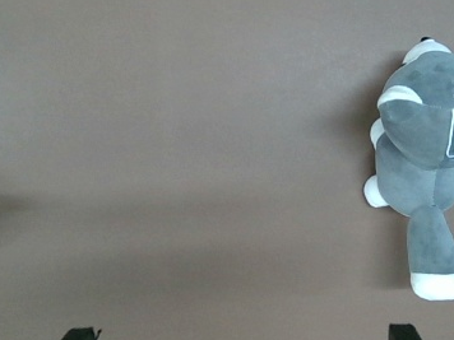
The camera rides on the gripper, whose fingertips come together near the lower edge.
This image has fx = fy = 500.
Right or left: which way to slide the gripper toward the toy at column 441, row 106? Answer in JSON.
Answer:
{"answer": "right"}
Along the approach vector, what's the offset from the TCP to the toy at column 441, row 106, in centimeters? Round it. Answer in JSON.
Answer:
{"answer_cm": 30}
